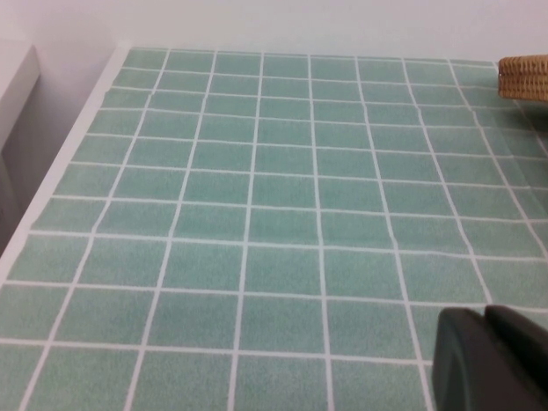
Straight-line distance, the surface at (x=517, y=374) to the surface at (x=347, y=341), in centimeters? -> Just about 24.0 centimeters.
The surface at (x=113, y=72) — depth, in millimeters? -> Close to 580 millimeters.
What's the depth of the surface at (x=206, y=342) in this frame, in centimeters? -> Around 30.9 centimeters.
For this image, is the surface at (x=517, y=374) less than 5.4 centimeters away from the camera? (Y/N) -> N
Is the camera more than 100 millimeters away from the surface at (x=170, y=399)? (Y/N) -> Y
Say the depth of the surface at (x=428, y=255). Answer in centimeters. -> The surface at (x=428, y=255) sits about 38.2 centimeters away.
